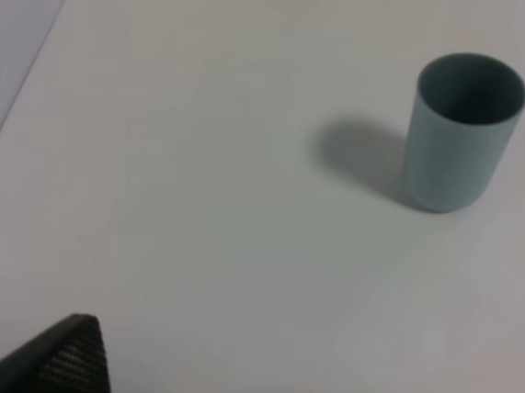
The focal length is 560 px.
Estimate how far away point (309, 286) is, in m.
0.383
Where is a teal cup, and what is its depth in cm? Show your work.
Position in the image: (471, 98)
Edges: (421, 205), (487, 56)
Apparent span = √((487 - 421)² + (205 - 56)²) = 163 px
Actual span ≈ 11.2 cm
Depth = focal length · actual span / apparent span = 560 · 11.2 / 163 = 38.5 cm
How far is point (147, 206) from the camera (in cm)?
42.7
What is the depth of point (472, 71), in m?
0.372
